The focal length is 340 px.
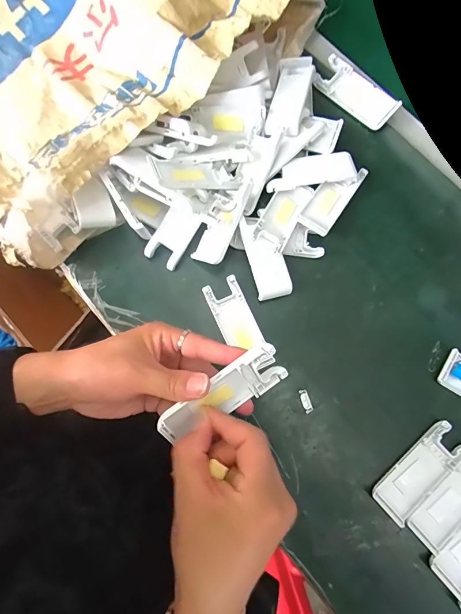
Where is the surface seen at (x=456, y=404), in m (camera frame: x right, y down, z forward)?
(0.234, 0.100, 0.354)

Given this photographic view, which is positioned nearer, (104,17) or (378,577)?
(378,577)

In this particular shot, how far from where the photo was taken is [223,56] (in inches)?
13.87

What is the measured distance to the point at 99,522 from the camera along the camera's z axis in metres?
0.311

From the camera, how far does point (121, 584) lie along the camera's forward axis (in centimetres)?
27.3

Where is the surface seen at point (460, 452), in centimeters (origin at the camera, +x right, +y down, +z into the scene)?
(22.8, 14.4, 34.0)

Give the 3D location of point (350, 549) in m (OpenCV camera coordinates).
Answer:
(0.116, 0.234, 0.331)

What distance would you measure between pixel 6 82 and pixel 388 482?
627 mm

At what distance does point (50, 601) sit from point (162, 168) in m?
0.377

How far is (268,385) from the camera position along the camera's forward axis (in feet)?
0.906

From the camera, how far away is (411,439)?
34.9cm

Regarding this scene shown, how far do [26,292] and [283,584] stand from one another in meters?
1.047

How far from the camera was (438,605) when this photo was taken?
0.319 m

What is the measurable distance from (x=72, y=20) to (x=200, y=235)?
12.21 inches

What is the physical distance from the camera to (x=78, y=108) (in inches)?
15.41

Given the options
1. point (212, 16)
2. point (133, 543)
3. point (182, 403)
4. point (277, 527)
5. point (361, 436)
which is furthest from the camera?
point (212, 16)

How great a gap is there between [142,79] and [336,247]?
11.67 inches

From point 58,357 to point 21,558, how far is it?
0.476ft

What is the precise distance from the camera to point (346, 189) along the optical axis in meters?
0.397

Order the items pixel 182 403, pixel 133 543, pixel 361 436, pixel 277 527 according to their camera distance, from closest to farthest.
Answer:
pixel 277 527 < pixel 182 403 < pixel 133 543 < pixel 361 436

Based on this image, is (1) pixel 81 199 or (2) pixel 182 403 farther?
(1) pixel 81 199

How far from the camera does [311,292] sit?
0.382 meters

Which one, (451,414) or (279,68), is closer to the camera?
(451,414)
